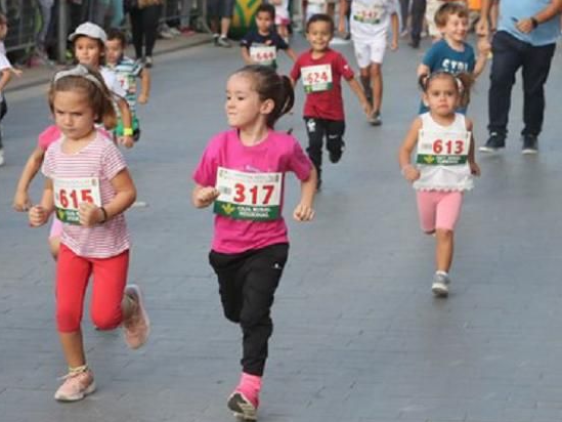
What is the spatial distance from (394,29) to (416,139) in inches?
389

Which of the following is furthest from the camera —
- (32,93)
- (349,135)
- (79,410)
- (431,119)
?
(32,93)

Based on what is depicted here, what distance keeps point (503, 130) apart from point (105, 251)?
8.04 metres

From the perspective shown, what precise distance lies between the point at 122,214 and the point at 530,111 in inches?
316

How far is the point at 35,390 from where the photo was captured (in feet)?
26.0

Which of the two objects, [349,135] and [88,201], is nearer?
[88,201]

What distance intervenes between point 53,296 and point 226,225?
2.32m

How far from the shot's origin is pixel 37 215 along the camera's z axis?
8038 millimetres

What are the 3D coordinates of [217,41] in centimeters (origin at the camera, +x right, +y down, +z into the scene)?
(-93, -248, 2898)

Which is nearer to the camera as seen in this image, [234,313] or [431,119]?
[234,313]

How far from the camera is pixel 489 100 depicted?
50.8 ft

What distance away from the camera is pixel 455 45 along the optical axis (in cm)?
1352

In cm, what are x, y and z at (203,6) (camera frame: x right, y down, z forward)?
(-125, -328, 3179)

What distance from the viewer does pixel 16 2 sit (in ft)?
73.0

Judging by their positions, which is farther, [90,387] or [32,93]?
[32,93]

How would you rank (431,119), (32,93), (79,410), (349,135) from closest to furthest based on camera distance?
1. (79,410)
2. (431,119)
3. (349,135)
4. (32,93)

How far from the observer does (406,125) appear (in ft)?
57.7

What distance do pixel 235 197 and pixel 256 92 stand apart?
16.4 inches

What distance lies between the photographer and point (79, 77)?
26.4ft

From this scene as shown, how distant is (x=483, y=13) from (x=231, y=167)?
859cm

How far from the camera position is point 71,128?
8007 millimetres

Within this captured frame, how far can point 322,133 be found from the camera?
13871 millimetres

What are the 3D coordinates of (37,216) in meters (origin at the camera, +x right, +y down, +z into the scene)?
(-0.99, 0.02, 8.04)
